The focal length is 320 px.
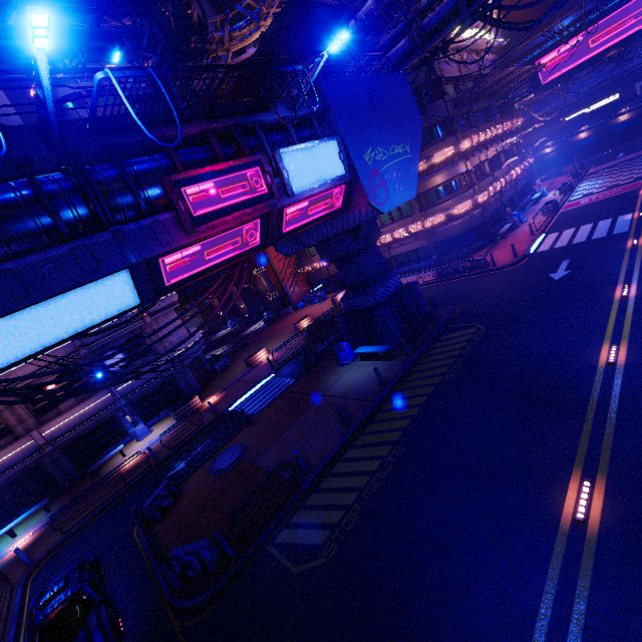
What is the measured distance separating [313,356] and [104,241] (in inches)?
709

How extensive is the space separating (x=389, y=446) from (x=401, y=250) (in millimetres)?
24891

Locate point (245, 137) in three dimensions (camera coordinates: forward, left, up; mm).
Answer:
(11539, 2722, 6581)

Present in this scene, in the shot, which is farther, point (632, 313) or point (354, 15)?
point (354, 15)

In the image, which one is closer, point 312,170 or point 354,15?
point 312,170

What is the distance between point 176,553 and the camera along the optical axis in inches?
414

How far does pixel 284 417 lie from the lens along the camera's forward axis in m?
17.5

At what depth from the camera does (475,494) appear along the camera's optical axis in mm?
8867

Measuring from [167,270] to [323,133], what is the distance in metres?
8.97

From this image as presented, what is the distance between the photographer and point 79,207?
805 centimetres

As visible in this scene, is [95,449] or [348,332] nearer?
[348,332]

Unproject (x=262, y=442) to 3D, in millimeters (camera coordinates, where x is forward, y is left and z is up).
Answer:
(16172, 2956, -6140)

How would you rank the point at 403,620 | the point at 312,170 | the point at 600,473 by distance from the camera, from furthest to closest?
the point at 312,170 → the point at 600,473 → the point at 403,620

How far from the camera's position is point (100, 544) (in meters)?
14.9

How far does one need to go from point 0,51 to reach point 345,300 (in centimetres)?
2363

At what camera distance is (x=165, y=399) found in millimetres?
27641

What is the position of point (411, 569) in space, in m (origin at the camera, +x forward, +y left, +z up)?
(7.88, -2.23, -6.09)

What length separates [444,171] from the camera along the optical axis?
27.8 m

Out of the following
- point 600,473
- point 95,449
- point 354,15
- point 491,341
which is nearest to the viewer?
point 600,473

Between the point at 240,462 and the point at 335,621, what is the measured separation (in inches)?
350

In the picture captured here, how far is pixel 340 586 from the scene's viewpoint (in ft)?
27.2

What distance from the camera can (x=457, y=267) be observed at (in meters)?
26.3

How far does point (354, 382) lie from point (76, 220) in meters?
13.7
